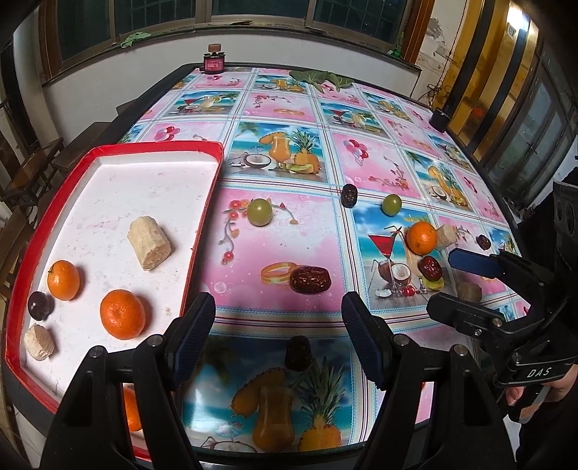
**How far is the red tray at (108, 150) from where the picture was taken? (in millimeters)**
approx. 219 millimeters

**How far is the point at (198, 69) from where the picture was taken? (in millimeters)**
approx. 503 millimeters

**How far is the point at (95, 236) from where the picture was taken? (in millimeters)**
approx. 174 millimeters

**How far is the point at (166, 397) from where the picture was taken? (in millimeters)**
approx. 46 millimeters

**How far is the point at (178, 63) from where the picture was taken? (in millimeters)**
approx. 940 millimeters

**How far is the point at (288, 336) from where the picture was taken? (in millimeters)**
approx. 157 millimeters

